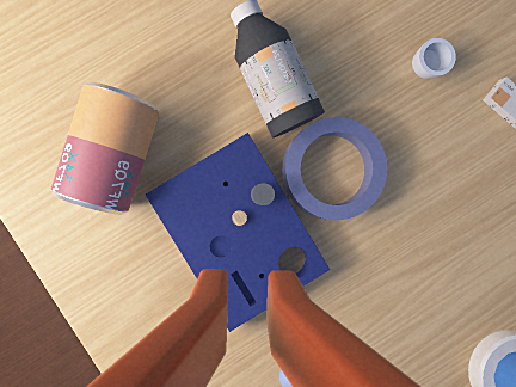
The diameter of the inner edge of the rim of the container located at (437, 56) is 0.030 m.
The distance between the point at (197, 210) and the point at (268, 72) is 0.151 m.
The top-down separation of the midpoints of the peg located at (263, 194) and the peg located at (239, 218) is 0.033 m.
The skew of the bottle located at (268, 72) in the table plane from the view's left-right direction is 64 deg.
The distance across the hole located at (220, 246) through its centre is 0.022 m.
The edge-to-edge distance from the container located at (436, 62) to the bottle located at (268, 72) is 0.119 m.
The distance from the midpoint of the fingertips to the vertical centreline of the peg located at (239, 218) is 0.018 m.
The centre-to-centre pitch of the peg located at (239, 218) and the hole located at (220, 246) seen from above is 0.035 m.
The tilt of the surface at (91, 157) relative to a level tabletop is 1 deg.
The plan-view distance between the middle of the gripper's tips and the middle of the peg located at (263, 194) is 0.051 m.
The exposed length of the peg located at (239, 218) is 0.006 m.
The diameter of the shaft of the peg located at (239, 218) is 0.015 m.
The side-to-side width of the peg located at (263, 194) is 0.022 m.
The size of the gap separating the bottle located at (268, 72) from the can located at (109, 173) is 0.092 m.
